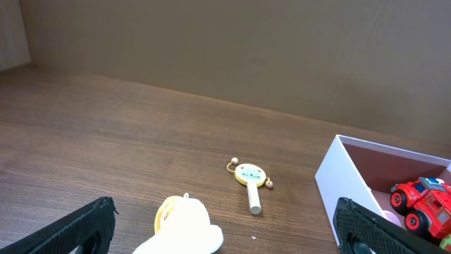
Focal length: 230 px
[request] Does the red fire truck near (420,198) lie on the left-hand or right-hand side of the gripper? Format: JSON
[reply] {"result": "right"}
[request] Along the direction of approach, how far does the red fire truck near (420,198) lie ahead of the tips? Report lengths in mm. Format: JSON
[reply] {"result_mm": 186}
